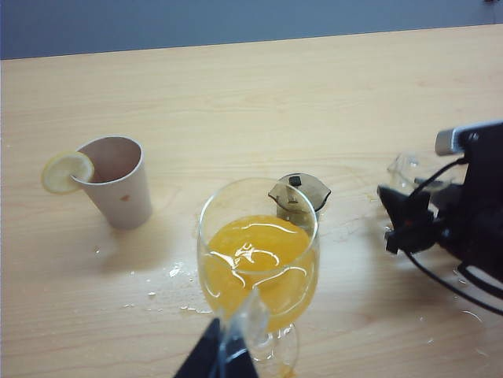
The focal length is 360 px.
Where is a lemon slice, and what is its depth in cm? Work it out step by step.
Pixel: (67, 170)
Edge pixels: (52, 157), (79, 187)
Apparent size = sqrt((79 - 52)^2 + (187 - 157)^2) = 40 px
Physical size ≈ 4.1 cm
Distance = focal length * physical size / apparent size = 360 * 4.1 / 40 = 36.9 cm
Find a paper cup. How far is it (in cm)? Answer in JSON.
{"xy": [119, 181], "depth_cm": 36.0}
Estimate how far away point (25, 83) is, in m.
0.638
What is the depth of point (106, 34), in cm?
100.2
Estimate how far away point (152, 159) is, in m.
0.512
